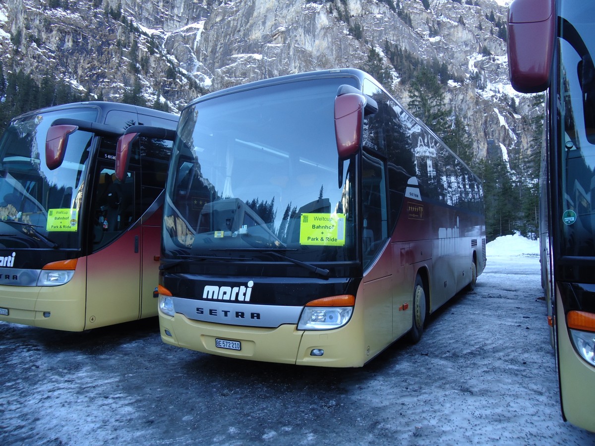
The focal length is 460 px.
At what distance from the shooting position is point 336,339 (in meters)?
3.83

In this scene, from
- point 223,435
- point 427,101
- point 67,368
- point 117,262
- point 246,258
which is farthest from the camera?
point 427,101

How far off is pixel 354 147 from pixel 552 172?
1358 millimetres

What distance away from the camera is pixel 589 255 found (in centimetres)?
255

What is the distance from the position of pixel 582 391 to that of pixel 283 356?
7.29ft

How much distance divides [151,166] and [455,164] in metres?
5.88

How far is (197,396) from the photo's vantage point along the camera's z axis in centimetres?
409

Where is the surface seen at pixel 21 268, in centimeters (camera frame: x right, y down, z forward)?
(-329, 54, 545)

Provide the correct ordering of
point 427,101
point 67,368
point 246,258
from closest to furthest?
point 246,258, point 67,368, point 427,101

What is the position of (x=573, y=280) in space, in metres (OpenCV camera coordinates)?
(1.57, 0.33, 2.61)

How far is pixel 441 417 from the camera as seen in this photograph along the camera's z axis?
3572 millimetres

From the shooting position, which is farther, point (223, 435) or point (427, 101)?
point (427, 101)

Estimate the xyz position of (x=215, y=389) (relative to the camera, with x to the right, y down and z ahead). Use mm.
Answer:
(-761, 1557, 4273)

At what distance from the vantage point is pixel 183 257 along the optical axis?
4.41 m

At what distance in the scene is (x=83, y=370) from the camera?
4812 mm

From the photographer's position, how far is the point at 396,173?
16.7ft

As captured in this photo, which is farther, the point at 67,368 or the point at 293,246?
the point at 67,368

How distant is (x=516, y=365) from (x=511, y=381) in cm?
60

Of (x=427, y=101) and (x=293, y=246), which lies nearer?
(x=293, y=246)

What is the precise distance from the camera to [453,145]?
4853 cm

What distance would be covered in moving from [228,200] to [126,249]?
7.91 ft

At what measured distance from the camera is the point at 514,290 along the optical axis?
36.2ft

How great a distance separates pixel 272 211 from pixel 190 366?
2140mm
